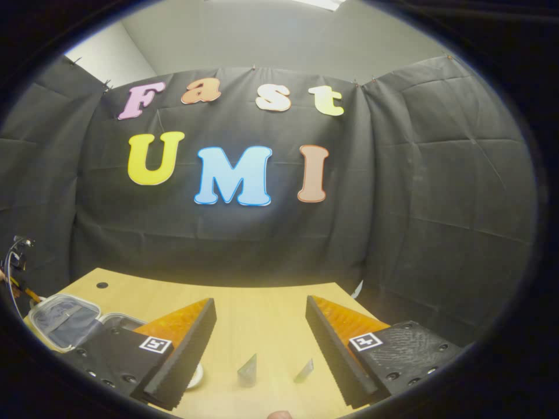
Between the surface at (358, 273) and the surface at (310, 333), the one that lies farther from the camera is the surface at (358, 273).
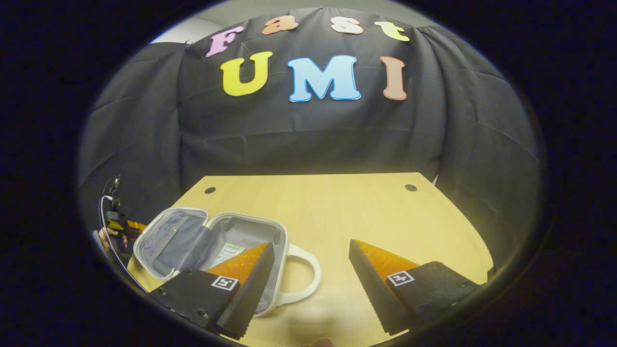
Between the surface at (212, 243) and the surface at (292, 287), the one that lies farther from the camera is the surface at (212, 243).
